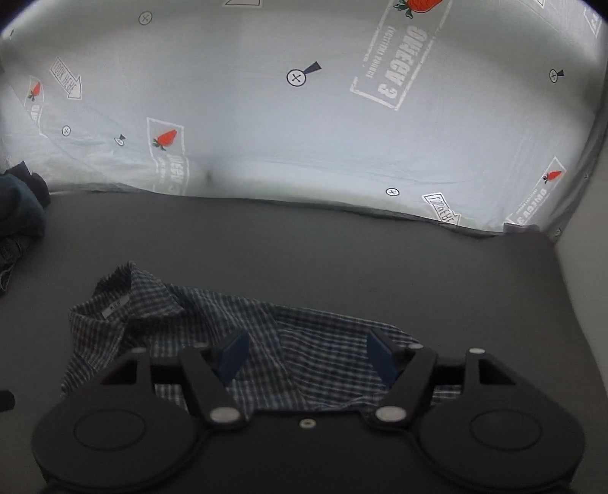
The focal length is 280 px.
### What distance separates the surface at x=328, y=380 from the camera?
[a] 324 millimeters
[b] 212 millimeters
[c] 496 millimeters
[a]

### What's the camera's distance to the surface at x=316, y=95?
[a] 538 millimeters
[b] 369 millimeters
[b]

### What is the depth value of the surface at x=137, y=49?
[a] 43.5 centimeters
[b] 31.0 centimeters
[b]

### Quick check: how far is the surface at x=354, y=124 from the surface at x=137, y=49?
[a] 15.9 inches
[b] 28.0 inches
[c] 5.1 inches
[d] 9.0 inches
[a]

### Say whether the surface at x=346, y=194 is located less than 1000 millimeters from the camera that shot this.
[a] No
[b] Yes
[b]

